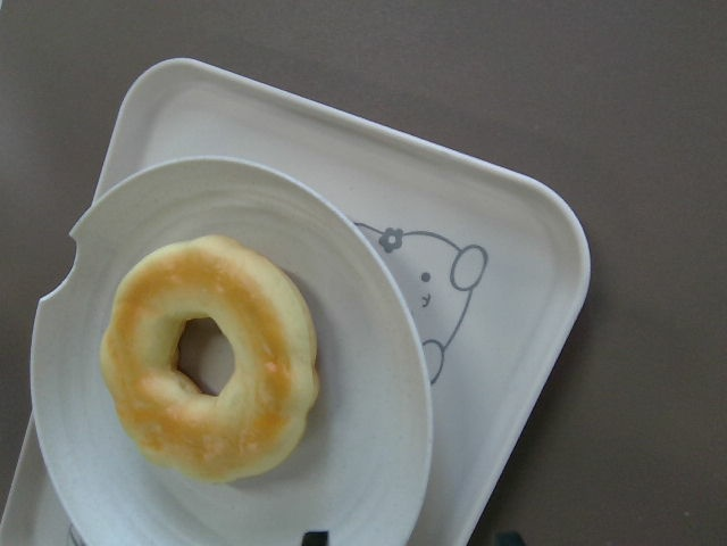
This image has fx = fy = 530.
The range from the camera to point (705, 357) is 17 cm.
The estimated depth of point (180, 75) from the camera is 24 cm.
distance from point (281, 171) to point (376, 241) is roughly 5 cm
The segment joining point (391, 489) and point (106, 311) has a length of 16 cm.
